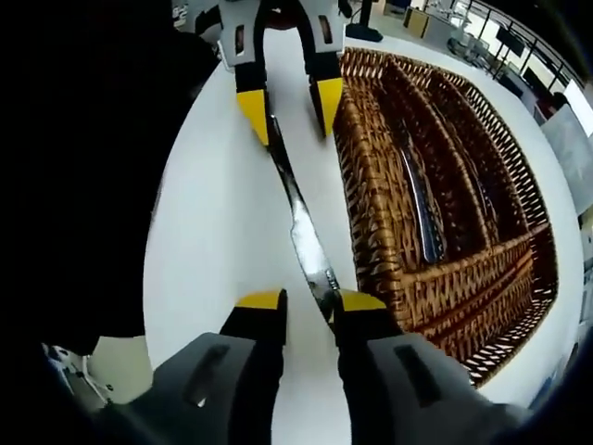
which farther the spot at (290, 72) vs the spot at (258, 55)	The spot at (290, 72)
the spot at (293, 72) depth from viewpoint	23.4 cm
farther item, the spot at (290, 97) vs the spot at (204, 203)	The spot at (290, 97)
